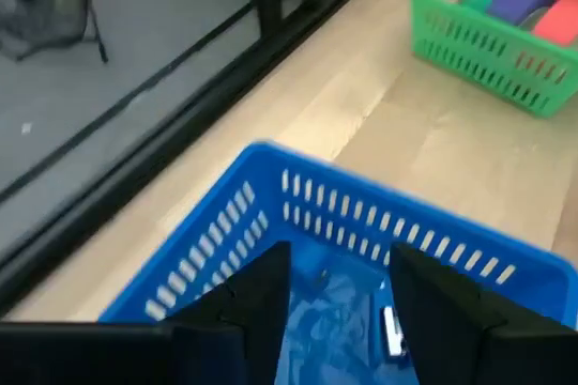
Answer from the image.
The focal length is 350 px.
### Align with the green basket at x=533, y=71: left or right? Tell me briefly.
The green basket at x=533, y=71 lies to the gripper's right.

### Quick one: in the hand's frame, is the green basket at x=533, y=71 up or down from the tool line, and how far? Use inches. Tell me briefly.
Move the gripper 2.2 in up.

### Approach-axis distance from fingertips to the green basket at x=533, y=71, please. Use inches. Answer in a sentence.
Along the gripper's pointing direction, the green basket at x=533, y=71 lies ahead of the fingertips by 5.9 in.

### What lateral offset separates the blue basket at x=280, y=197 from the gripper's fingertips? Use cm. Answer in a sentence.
The arm's lateral step to align the jaws with the blue basket at x=280, y=197 is 2.5 cm left.

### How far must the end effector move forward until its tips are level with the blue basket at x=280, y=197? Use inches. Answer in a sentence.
In the gripper's forward direction, the gap from the tips to the blue basket at x=280, y=197 measures 3.3 in.

